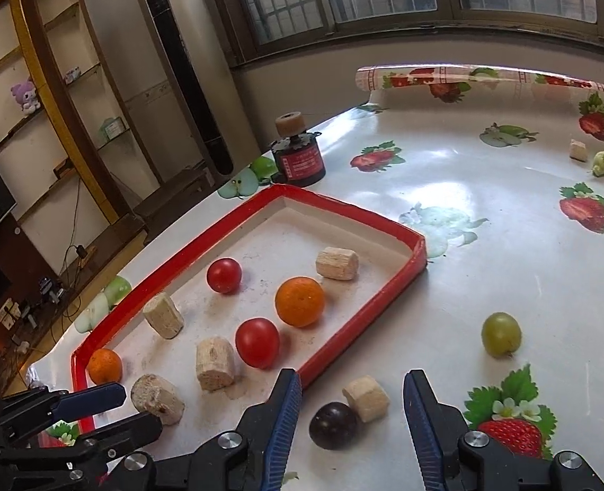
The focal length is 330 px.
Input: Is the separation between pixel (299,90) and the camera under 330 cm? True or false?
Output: true
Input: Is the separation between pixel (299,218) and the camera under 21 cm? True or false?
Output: false
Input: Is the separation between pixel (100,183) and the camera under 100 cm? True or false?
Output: false
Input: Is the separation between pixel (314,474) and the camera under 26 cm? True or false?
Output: true
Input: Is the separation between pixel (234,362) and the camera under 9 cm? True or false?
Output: false
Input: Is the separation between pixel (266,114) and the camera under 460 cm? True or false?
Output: true
